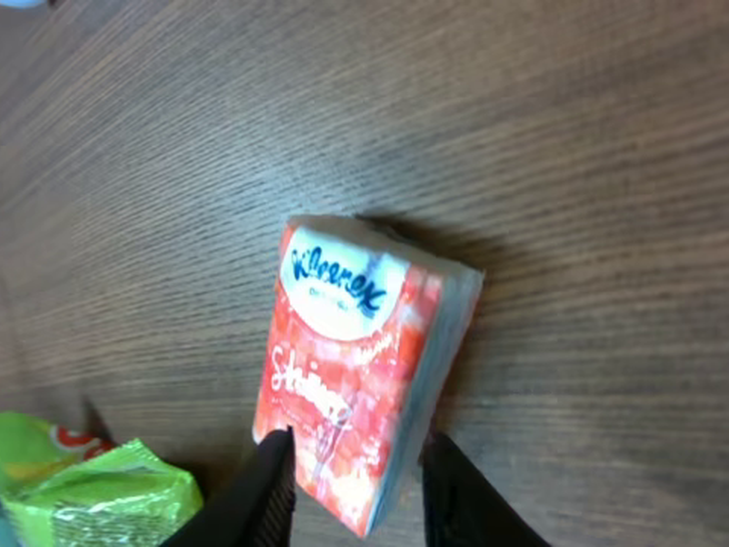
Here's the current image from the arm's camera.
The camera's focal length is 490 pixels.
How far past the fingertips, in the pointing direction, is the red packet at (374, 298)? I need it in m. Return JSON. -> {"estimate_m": 0.030}
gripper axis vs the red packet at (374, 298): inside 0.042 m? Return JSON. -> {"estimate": true}
